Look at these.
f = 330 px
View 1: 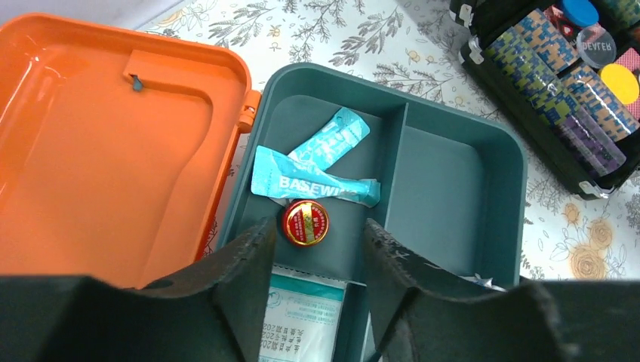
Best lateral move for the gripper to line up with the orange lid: left.
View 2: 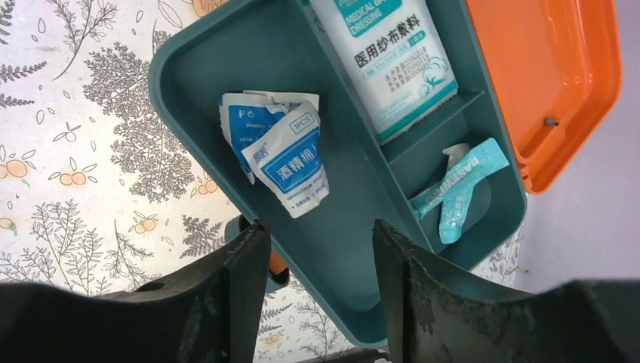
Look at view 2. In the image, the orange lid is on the right.
